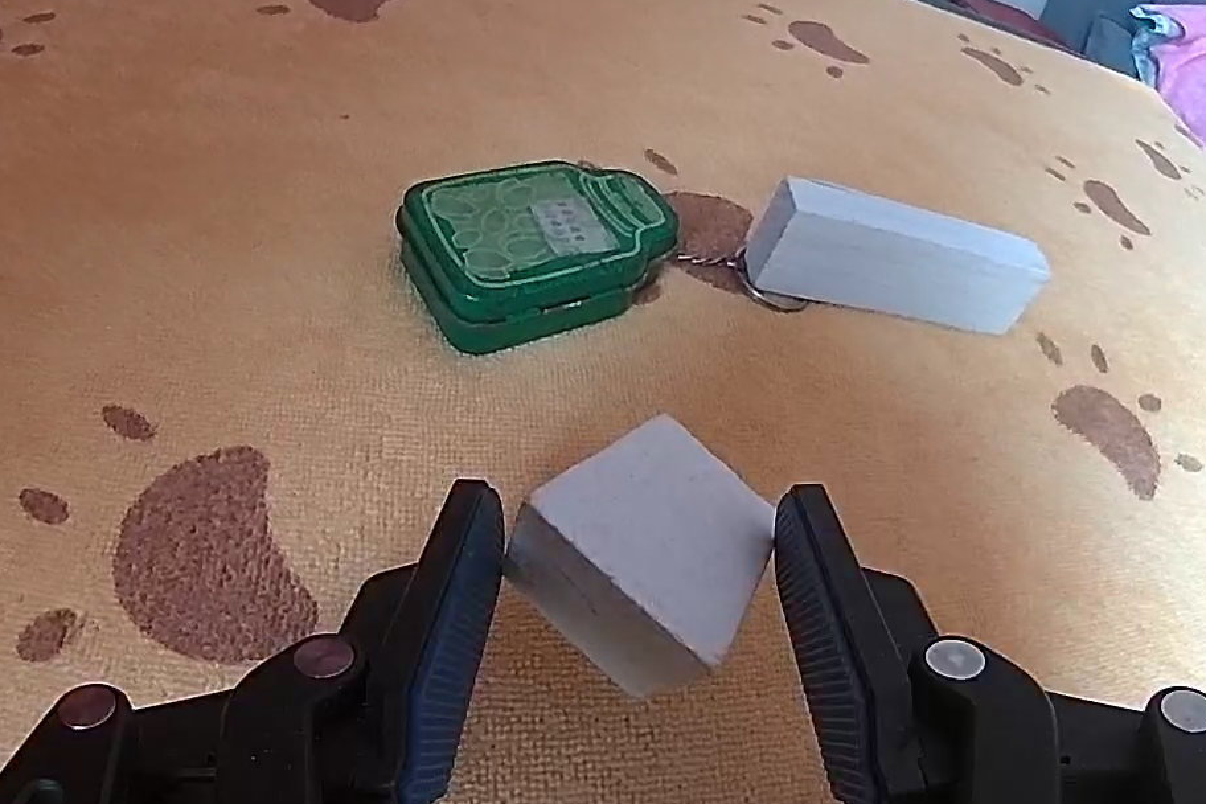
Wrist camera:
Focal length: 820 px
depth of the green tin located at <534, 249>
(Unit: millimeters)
The green tin located at <534, 249> has a depth from the camera of 181 mm.
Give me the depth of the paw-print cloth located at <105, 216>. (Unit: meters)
From where the picture was taken, the paw-print cloth located at <105, 216> is about 0.174 m away.
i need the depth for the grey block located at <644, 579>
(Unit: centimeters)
The grey block located at <644, 579> has a depth from the camera of 10.5 cm.
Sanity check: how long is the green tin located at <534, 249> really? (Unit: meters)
In the real world, the longest dimension of the green tin located at <534, 249> is about 0.067 m.
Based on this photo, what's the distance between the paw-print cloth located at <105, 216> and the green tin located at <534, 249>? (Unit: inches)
distance from the paw-print cloth located at <105, 216> to the green tin located at <534, 249> is roughly 4.4 in
